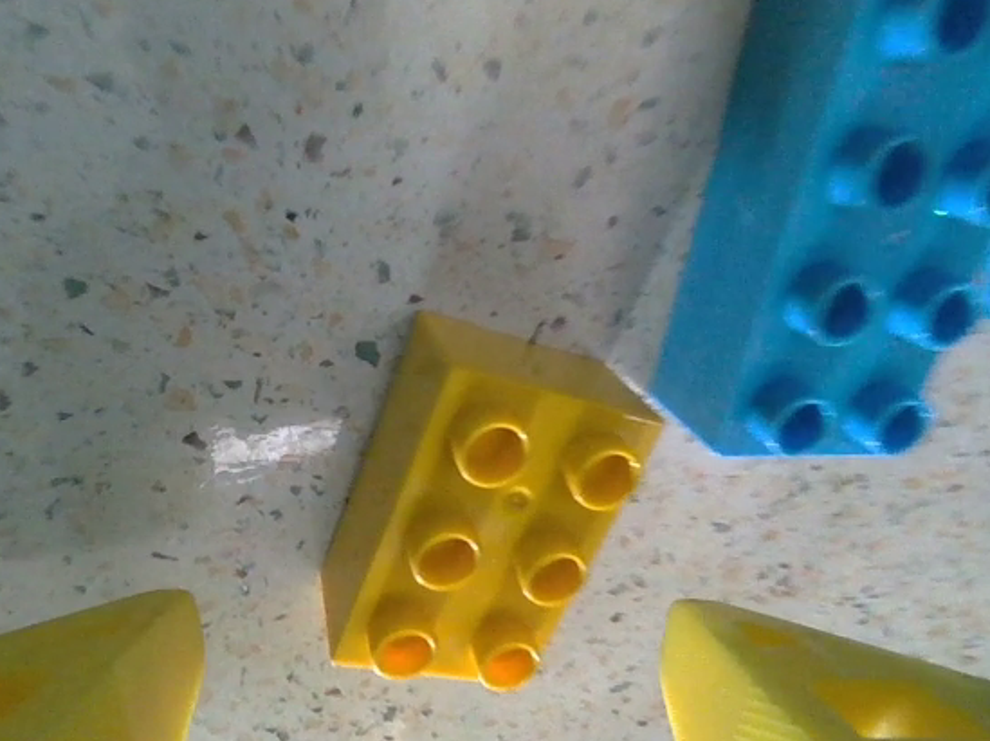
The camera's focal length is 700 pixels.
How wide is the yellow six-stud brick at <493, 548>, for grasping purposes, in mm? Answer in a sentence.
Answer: Edge to edge, the yellow six-stud brick at <493, 548> spans 35 millimetres.
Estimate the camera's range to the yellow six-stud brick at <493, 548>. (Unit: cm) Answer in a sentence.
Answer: The range from the camera to the yellow six-stud brick at <493, 548> is 9.7 centimetres.
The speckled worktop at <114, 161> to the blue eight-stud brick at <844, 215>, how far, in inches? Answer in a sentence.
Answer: The Euclidean distance from the speckled worktop at <114, 161> to the blue eight-stud brick at <844, 215> measures 3.4 inches.
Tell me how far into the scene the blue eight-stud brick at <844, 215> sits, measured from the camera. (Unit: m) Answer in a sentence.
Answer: The blue eight-stud brick at <844, 215> lies at roughly 0.082 metres from the camera.
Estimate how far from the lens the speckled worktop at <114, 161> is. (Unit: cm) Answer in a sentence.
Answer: In this image, the depth of the speckled worktop at <114, 161> is roughly 8.3 centimetres.
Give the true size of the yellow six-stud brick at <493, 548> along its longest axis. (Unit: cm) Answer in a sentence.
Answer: At its longest, the yellow six-stud brick at <493, 548> measures roughly 5.1 centimetres.
